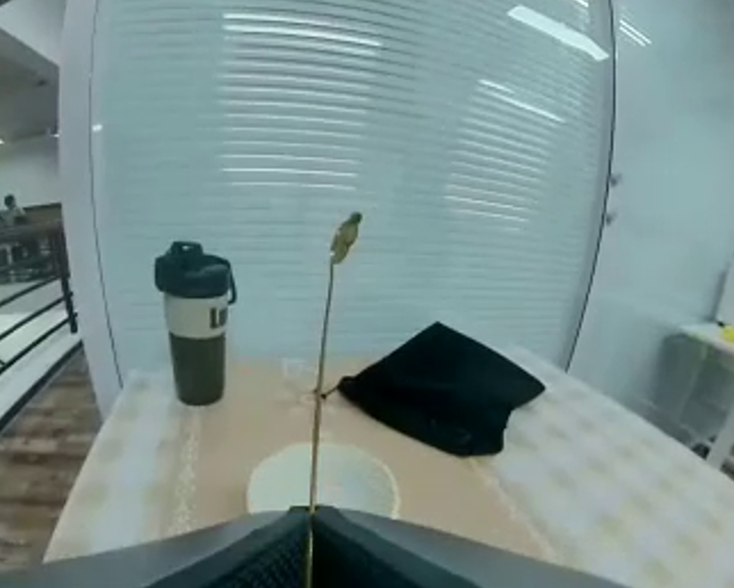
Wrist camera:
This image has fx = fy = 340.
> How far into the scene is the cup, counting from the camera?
About 15 inches.
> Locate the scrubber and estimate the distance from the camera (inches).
I can't answer that: there isn't a scrubber in the photo.
